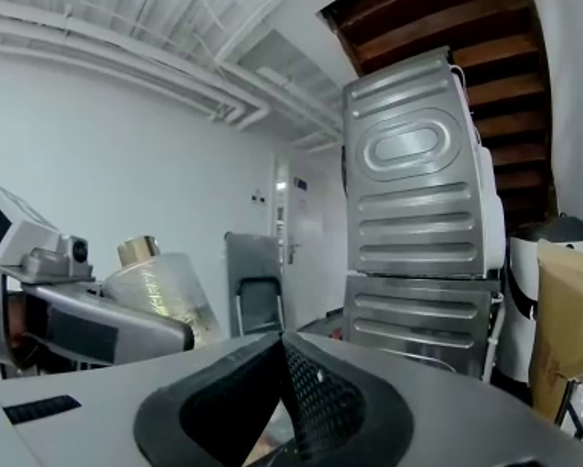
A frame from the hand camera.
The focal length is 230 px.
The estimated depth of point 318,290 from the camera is two hundred eighty-nine centimetres.
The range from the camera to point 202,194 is one hundred ninety-one centimetres.
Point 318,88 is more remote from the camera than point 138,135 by fifty-six centimetres.
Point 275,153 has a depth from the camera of two hundred sixty centimetres.
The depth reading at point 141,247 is fourteen centimetres.
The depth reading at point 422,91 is sixty-nine centimetres.
